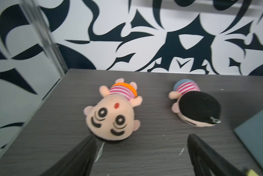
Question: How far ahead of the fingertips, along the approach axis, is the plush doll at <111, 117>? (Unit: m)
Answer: roughly 0.102 metres

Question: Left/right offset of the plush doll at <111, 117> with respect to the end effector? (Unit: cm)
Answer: left 6.4 centimetres

